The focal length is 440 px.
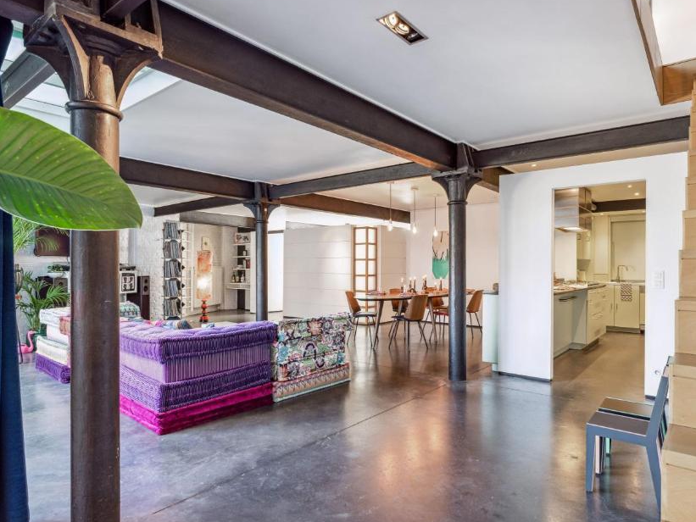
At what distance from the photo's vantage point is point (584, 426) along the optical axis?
3.72 meters

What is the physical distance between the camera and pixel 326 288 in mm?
10689

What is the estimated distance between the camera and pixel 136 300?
1022 cm

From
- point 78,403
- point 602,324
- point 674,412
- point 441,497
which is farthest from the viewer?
point 602,324

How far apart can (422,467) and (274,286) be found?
10.8 m

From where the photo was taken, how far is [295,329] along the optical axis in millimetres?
4509

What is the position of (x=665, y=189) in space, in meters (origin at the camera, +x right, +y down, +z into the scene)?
(3.15, -0.71, 4.35)

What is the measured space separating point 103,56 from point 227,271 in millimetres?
11685

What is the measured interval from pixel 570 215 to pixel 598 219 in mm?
3158

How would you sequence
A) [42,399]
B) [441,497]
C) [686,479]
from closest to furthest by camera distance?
[686,479] < [441,497] < [42,399]

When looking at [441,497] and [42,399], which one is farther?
[42,399]

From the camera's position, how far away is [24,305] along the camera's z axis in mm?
6582

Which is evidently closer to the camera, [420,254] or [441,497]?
[441,497]

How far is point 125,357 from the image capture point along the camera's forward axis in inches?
160

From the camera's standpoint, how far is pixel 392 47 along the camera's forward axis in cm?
270

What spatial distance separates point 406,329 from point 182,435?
15.5ft

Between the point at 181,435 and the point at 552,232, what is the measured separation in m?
4.34

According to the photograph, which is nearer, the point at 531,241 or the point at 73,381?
the point at 73,381

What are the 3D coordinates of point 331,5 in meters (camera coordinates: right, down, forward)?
(-0.08, -1.32, 2.28)

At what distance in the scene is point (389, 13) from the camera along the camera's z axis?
2.36m

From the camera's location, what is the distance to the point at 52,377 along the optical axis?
526 cm

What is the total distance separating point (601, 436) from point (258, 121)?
3.69 meters

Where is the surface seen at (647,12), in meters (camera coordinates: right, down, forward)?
(1.85, -1.53, 2.71)
